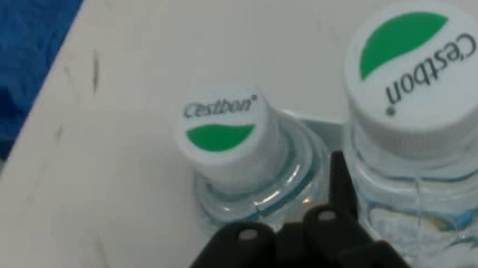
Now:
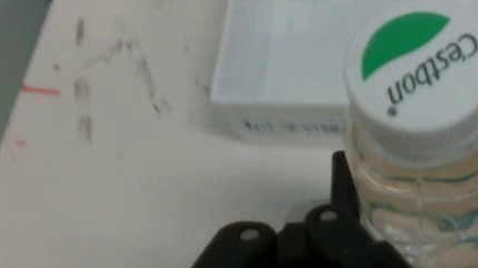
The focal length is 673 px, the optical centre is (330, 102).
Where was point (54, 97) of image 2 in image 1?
out of view
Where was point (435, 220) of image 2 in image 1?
moved
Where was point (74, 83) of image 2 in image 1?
out of view
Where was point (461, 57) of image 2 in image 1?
moved
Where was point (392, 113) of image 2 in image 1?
moved
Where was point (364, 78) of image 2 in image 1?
moved
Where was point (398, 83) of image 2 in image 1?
moved
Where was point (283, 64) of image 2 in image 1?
out of view
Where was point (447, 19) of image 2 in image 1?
moved
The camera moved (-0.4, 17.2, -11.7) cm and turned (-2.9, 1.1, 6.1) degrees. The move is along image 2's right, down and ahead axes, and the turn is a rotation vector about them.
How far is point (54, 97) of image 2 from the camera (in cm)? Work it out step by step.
In image 1: out of view, so can't triangulate
Estimated depth ≈ 50.3 cm
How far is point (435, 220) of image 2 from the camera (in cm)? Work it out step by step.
In image 1: it moved, so can't triangulate
Estimated depth ≈ 16.4 cm
